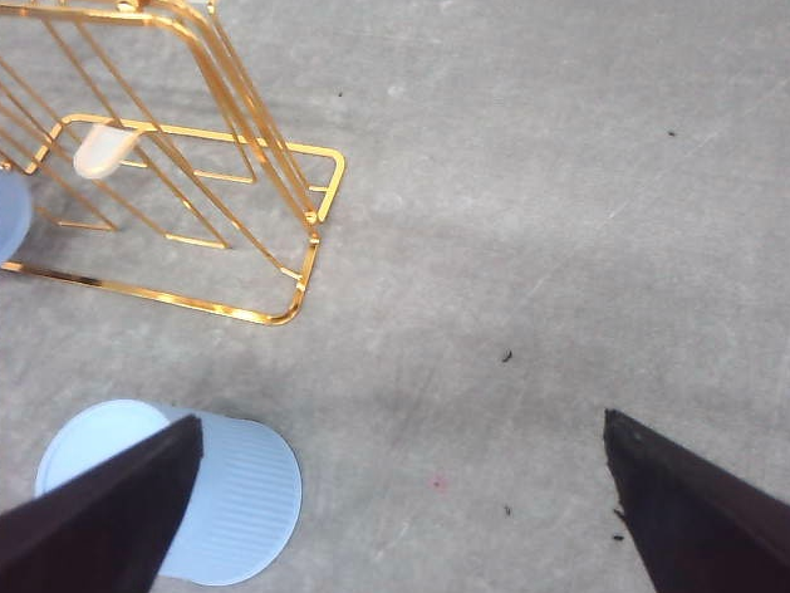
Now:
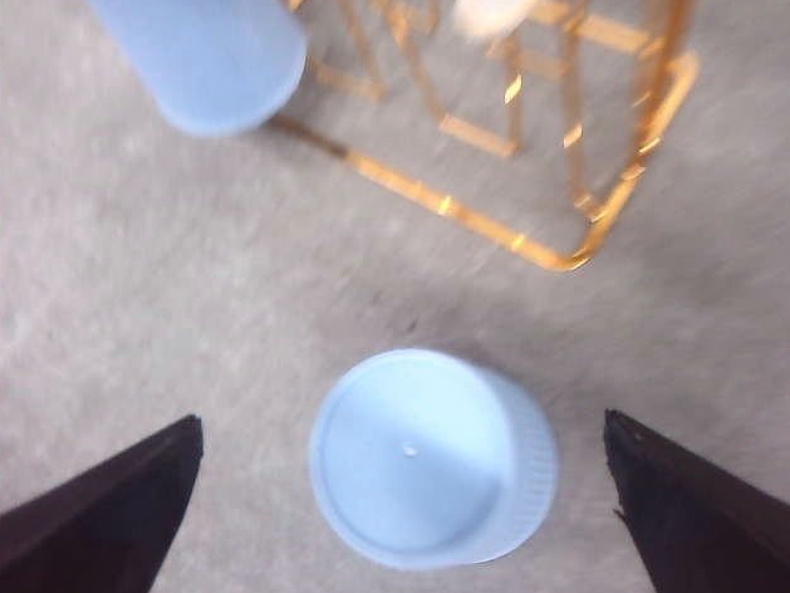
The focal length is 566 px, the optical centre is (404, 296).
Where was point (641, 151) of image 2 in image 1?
[312, 224]
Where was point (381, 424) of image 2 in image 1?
[82, 466]
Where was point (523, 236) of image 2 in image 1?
[247, 307]
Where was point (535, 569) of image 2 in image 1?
[300, 562]
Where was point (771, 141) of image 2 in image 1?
[403, 195]
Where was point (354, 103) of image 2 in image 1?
[96, 240]
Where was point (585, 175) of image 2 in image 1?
[284, 250]
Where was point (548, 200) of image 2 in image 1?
[260, 275]
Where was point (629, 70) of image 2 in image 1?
[301, 169]
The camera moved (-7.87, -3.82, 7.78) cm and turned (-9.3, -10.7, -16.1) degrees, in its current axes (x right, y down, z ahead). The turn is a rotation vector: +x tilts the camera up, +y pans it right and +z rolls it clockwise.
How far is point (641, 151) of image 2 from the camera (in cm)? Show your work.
Same point in image 1: (312, 224)
Lens distortion: small
Corrected for the turn = (312, 224) rotated by (9.3, 10.7, 16.1) degrees = (453, 121)
Disparity in x = 453 − 641 = -188 px
Pixels from centre = 453 − 404 = 49 px
Depth = (focal length × move right − pixels from centre × move ahead) / disparity = (566 × (-7.87) − 49 × 7.78) / (-188) = (-4454.42 − 381.22) / (-188) = -4835.64 / (-188) = 25.7 cm
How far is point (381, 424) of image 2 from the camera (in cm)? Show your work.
Same point in image 1: (82, 466)
Lens distortion: small
Corrected for the turn = (82, 466) rotated by (9.3, 10.7, 16.1) degrees = (196, 290)
Disparity in x = 196 − 381 = -185 px
Pixels from centre = 196 − 404 = -208 px
Depth = (focal length × move right − pixels from centre × move ahead) / disparity = (566 × (-7.87) − (-208) × 7.78) / (-185) = (-4454.42 − (-1618.24)) / (-185) = -2836.18 / (-185) = 15.3 cm
